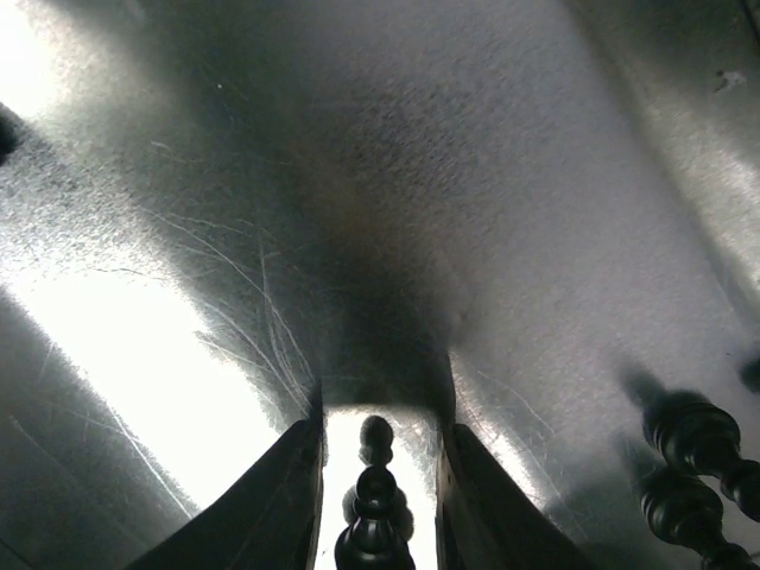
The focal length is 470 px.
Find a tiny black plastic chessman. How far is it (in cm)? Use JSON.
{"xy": [697, 438], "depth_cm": 9.2}
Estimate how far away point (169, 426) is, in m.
0.099
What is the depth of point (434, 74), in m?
0.080
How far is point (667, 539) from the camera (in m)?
0.100
